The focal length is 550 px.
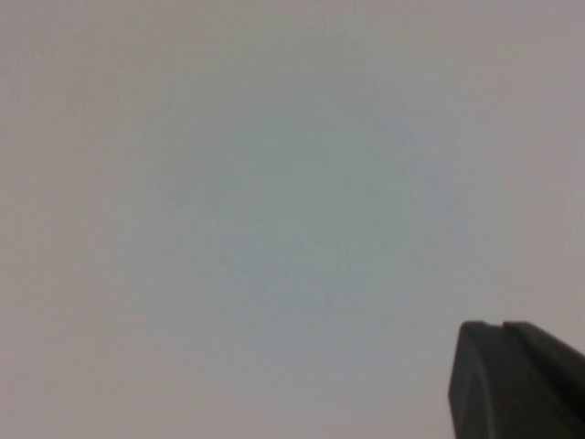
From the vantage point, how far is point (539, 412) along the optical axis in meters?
0.077
